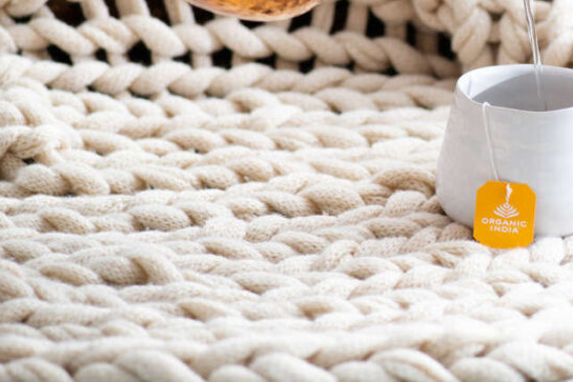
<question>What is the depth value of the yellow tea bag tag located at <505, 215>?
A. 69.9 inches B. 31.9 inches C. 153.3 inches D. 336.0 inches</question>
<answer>B</answer>
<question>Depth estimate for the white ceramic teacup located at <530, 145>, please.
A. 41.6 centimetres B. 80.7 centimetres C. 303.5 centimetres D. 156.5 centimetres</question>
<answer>B</answer>
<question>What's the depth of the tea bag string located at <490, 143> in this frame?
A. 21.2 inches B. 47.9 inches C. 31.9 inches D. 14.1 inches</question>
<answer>C</answer>
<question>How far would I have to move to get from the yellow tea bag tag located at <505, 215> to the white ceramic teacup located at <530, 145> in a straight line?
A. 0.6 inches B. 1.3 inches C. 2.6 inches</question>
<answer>B</answer>
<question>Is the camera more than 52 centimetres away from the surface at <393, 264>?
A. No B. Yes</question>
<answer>B</answer>
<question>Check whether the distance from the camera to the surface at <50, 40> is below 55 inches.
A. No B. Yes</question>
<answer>B</answer>
